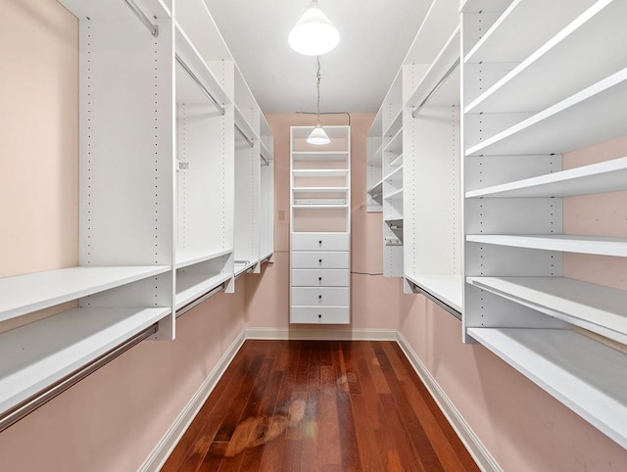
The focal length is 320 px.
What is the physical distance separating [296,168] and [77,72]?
8.45 feet

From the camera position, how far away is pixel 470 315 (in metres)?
1.21

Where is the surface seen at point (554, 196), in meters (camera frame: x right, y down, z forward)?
(0.88, -0.15, 1.18)

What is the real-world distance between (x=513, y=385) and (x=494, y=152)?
1.01m

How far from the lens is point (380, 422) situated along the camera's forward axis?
80.4 inches

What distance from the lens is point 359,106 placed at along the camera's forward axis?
342 cm

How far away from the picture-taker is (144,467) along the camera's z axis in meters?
1.53

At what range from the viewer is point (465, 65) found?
119 cm

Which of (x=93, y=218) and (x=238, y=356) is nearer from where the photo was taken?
(x=93, y=218)

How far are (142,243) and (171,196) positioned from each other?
203mm

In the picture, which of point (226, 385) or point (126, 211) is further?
point (226, 385)

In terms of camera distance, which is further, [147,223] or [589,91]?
[147,223]

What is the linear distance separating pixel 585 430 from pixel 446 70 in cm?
156

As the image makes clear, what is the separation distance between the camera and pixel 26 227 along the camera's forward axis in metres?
0.99

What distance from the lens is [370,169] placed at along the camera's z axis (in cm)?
359

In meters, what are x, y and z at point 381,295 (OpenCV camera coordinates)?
(0.77, 0.67, 3.63)

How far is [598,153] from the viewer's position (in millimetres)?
1038

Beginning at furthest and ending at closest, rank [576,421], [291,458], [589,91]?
[291,458], [576,421], [589,91]

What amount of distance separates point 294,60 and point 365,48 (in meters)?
0.56

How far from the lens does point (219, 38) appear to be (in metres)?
1.78

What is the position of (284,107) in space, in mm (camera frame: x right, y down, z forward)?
(-309, -1378, 3441)

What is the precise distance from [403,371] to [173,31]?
2809 millimetres

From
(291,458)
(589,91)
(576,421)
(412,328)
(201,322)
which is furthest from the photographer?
(412,328)
